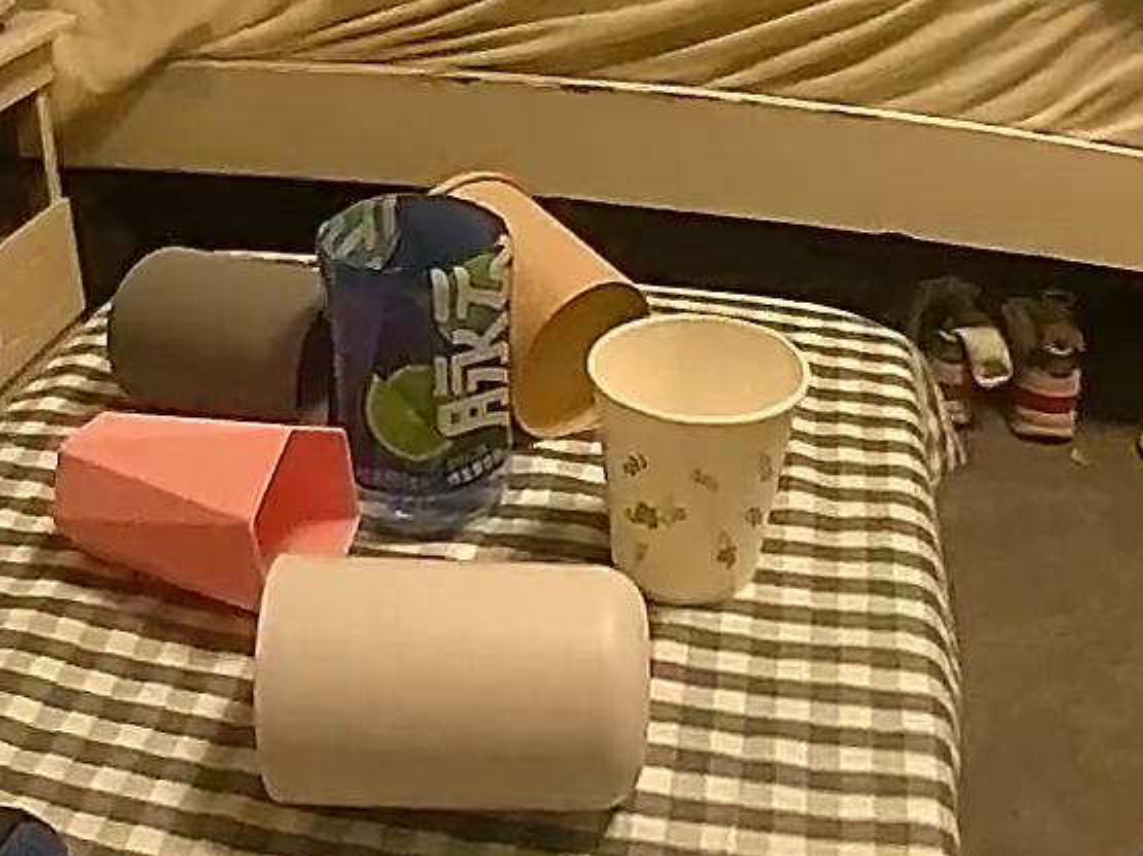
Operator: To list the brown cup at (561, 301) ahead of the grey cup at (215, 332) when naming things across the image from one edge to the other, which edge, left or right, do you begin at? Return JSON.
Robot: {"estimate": "right"}
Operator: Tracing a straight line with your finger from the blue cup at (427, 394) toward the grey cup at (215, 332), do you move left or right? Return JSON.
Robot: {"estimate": "left"}
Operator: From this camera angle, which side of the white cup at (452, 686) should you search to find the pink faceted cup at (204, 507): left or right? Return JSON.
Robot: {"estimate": "left"}
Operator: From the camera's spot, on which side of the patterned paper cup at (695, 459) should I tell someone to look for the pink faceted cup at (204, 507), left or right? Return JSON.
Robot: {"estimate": "left"}
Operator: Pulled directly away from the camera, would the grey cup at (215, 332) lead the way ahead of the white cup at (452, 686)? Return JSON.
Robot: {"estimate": "yes"}
